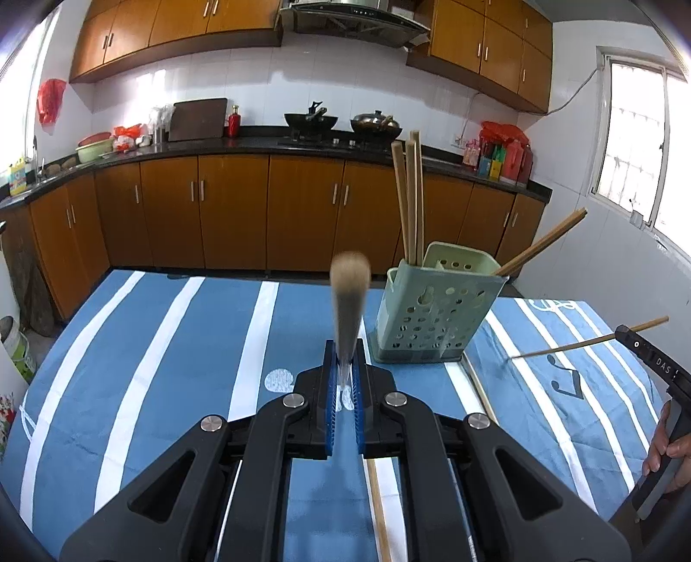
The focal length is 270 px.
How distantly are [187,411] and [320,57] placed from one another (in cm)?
197.2

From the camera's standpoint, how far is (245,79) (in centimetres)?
132.3

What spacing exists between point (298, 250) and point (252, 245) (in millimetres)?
262

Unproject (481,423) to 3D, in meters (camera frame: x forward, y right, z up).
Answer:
(0.061, 0.039, -0.041)

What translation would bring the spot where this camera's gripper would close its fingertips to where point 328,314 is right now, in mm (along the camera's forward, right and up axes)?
(257, -24, -15)

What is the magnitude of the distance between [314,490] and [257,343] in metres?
0.193

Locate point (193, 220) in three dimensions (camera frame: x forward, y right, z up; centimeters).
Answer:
(126.2, -82.3, 32.9)

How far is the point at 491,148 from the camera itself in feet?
5.545

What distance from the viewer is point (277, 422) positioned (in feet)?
0.217

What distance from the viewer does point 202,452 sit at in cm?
5.0

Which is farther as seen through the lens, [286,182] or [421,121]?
[421,121]

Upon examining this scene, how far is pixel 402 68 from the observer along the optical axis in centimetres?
142.0

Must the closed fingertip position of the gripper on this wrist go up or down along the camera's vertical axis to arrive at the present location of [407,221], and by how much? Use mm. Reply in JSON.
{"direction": "up", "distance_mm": 83}

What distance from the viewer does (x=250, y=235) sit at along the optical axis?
4.527ft

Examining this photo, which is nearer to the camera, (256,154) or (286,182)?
(256,154)

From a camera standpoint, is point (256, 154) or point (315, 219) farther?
point (315, 219)

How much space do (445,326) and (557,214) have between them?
191.1 centimetres

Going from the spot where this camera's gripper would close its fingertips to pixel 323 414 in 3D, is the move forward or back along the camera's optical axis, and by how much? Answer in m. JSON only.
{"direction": "back", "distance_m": 0.058}

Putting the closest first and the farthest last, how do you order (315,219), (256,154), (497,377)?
(497,377) → (256,154) → (315,219)

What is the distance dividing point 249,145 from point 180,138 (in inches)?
28.84

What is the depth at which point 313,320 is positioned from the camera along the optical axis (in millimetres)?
371

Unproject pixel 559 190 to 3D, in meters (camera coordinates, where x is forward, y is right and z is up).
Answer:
(1.399, 1.571, 0.661)

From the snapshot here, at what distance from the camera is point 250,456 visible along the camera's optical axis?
0.051 m

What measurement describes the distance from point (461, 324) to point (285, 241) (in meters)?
1.261

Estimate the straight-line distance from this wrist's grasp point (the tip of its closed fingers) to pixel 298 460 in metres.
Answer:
0.154

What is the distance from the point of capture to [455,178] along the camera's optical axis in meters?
1.374

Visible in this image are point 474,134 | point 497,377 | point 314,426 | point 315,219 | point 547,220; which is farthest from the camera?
point 474,134
